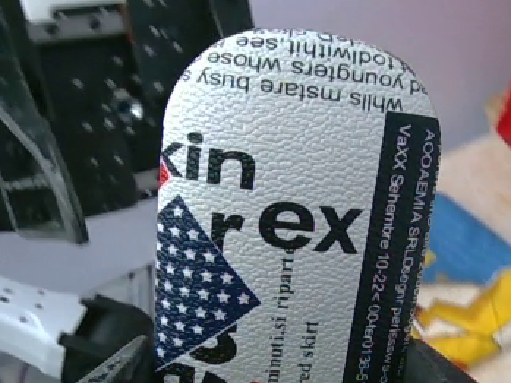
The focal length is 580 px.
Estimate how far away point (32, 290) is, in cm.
51.8
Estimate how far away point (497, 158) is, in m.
0.75
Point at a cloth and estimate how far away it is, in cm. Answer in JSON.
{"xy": [485, 296], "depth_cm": 55.1}
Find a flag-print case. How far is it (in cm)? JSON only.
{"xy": [303, 143], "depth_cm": 11.3}
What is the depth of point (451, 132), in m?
0.84
